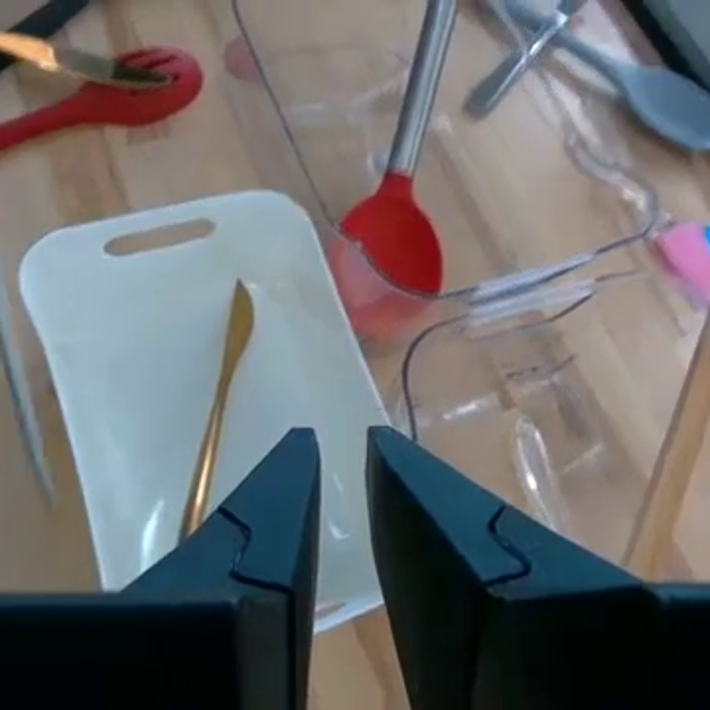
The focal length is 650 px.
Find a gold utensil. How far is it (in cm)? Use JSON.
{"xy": [241, 304], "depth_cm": 37.4}
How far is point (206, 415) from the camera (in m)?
0.349
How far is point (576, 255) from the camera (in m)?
0.438
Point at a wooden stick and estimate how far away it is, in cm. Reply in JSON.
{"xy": [701, 387], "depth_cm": 30.1}
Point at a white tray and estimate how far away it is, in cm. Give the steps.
Position in the image: (127, 312)
Edges: (75, 462), (369, 379)
Apparent span = √((369 − 75)² + (462 − 379)²) = 305 px
Actual span ≈ 15.3 cm
Depth = focal length × actual span / apparent span = 650 × 15.3 / 305 = 32.6 cm
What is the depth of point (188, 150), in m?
0.414
